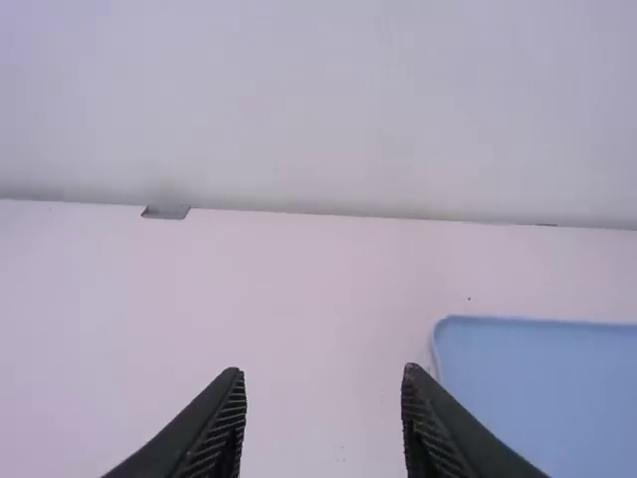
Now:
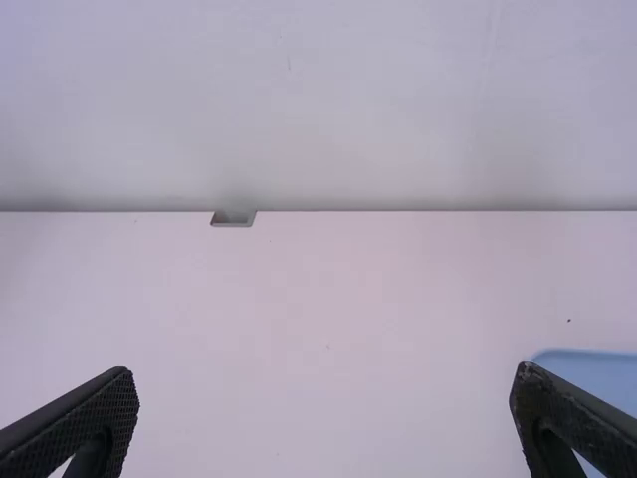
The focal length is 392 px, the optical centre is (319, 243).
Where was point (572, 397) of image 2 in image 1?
on the gripper
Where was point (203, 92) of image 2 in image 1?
[142, 79]
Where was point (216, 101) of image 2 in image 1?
[154, 89]
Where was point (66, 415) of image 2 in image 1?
on the gripper
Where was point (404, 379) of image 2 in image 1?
[319, 336]
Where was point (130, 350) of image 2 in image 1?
[26, 316]
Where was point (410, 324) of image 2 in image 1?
[326, 293]
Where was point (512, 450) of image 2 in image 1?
hidden
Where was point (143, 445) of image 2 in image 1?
[27, 404]
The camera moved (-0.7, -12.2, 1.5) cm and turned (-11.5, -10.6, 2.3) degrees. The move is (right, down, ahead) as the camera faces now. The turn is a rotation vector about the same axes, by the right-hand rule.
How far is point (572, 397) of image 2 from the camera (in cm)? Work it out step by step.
In image 1: it moves with the camera, so can't triangulate
Depth ≈ 7.3 cm
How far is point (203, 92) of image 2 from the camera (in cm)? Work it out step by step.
In image 1: (142, 79)
Lens distortion: small
Without the rotation = (142, 79) rotated by (11.5, 10.6, -2.3) degrees = (202, -1)
Disparity in y = -1 - 92 = -93 px
Pixels from centre = -1 - 243 = -244 px
Depth = (focal length * move down - pixels from centre * move ahead) / disparity = (392 * (-12.2) - (-244) * 1.5) / (-93) = (-4782.4 - (-366)) / (-93) = -4416.4 / (-93) = 47.5 cm
